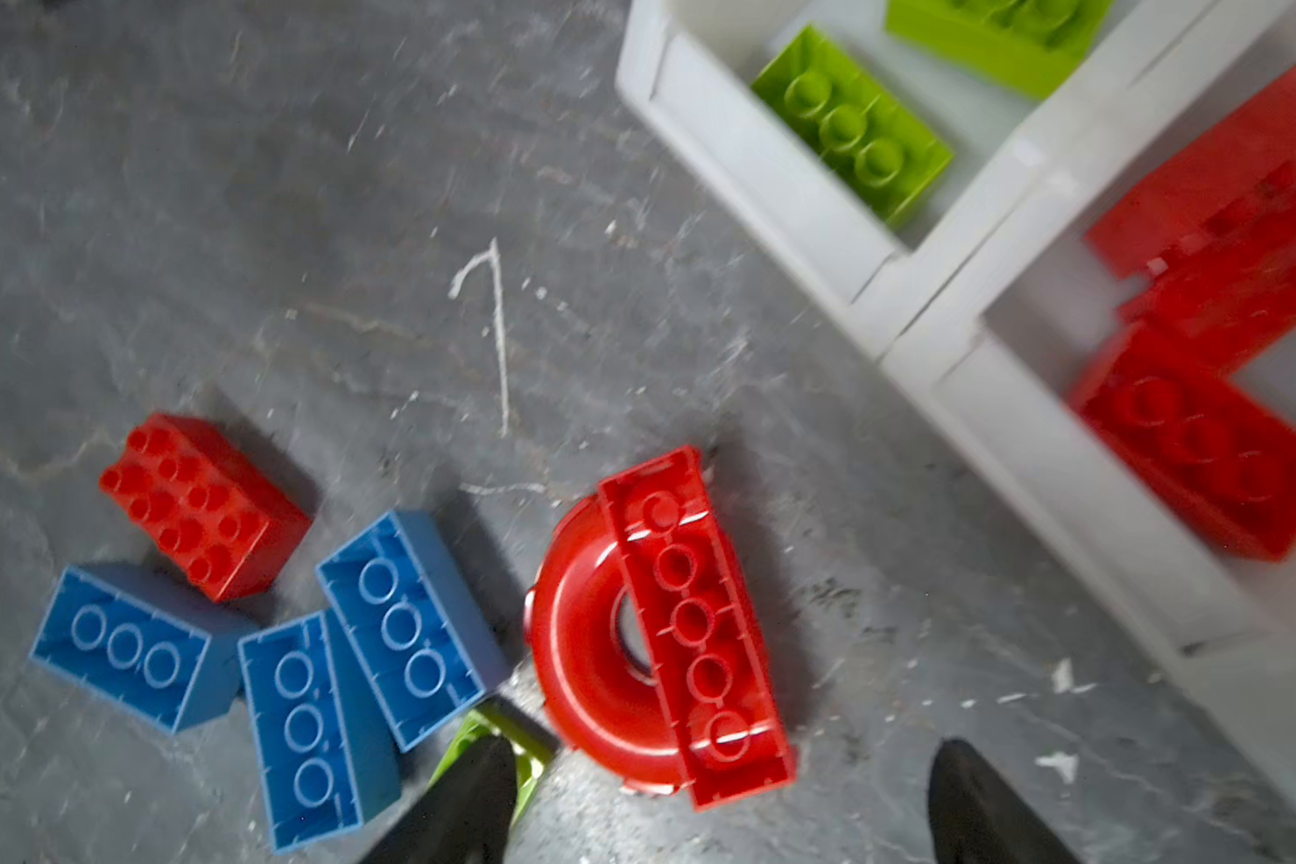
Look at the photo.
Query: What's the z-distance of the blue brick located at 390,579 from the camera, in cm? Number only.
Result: 19.8
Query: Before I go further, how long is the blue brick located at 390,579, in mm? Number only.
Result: 65
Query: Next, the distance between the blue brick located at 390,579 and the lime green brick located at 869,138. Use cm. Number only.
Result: 20.9
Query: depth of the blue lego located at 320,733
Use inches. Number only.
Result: 7.4
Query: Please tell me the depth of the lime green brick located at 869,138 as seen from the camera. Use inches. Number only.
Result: 7.4
